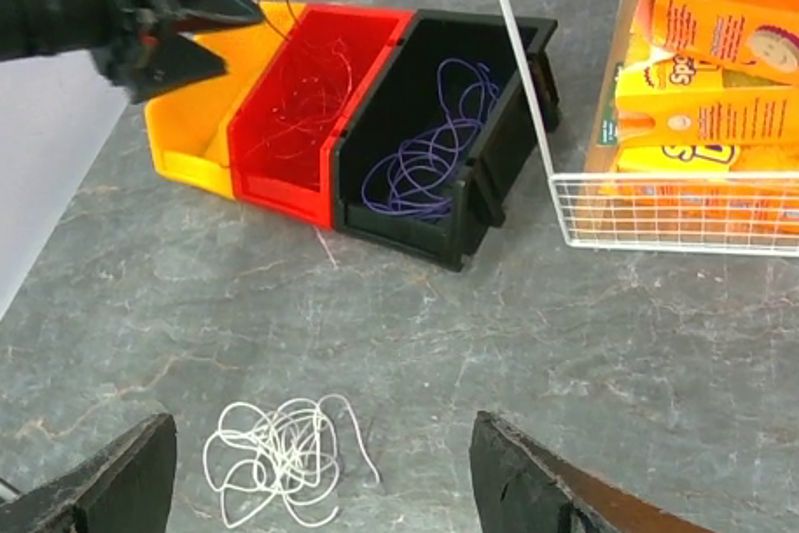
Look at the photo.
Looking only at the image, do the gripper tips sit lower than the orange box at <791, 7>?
yes

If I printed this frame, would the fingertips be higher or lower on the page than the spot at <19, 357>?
lower

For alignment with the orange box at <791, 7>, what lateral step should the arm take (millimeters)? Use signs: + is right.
223

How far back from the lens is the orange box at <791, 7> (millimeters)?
319

